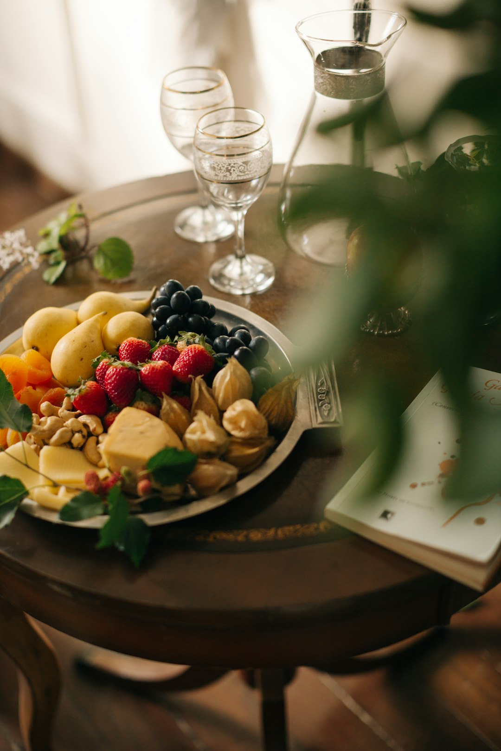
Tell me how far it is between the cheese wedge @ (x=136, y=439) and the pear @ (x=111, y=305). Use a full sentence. The segment joining the cheese wedge @ (x=136, y=439) and the pear @ (x=111, y=305) has a length of 6.9 inches.
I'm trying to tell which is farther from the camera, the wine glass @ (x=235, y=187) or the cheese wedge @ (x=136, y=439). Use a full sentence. Between the wine glass @ (x=235, y=187) and the cheese wedge @ (x=136, y=439), the one lying at greater depth is the wine glass.
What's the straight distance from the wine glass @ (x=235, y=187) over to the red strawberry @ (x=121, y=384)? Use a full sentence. The segment joining the wine glass @ (x=235, y=187) and the red strawberry @ (x=121, y=384) has a length of 8.4 inches.
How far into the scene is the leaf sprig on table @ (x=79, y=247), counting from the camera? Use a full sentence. From where the picture was taken, the leaf sprig on table @ (x=79, y=247) is about 36.5 inches away.
